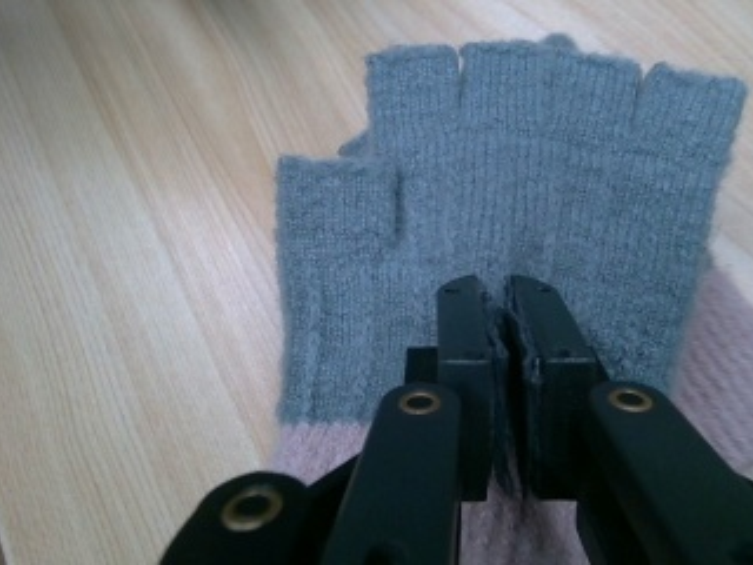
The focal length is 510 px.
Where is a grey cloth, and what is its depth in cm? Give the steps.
Pixel: (535, 170)
Opposite edges: (281, 231), (707, 231)
Span in the image = 707 − 281 = 426 px
Real span ≈ 9.6 cm
Depth = focal length × real span / span in the image = 510 × 9.6 / 426 = 11.5 cm
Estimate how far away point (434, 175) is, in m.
0.120
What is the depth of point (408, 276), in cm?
12.0
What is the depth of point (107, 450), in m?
0.162
